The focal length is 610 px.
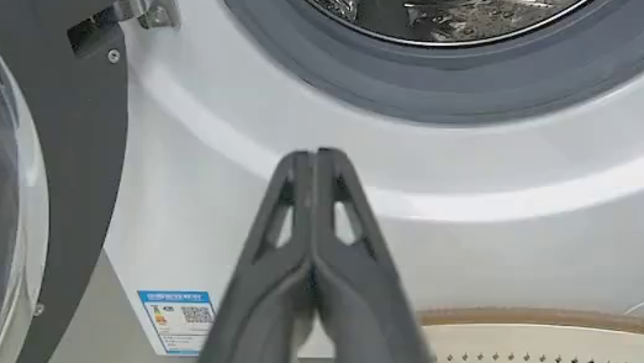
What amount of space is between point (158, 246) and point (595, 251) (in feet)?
1.158

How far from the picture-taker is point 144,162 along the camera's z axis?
0.450m

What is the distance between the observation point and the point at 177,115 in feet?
1.378

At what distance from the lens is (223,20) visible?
387mm

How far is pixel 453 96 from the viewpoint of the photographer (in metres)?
0.418

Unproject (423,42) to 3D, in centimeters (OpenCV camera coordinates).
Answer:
(8.0, -11.2, 48.0)

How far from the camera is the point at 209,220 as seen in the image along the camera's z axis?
1.609ft

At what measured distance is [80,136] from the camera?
1.104 feet

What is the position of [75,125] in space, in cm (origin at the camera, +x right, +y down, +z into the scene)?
(-13.7, -3.1, 33.1)

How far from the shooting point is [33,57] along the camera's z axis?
0.294m

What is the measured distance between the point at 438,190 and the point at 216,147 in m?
0.172

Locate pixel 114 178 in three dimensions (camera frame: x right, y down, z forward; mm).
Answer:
(-129, -2, 370)

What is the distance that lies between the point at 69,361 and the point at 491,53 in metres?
0.554

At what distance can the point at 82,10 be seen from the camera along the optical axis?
1.014 feet

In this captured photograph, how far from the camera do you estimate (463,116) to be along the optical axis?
42.8 cm

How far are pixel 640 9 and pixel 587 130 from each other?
8.8cm

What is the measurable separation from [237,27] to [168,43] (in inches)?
1.96

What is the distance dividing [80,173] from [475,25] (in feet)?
1.089
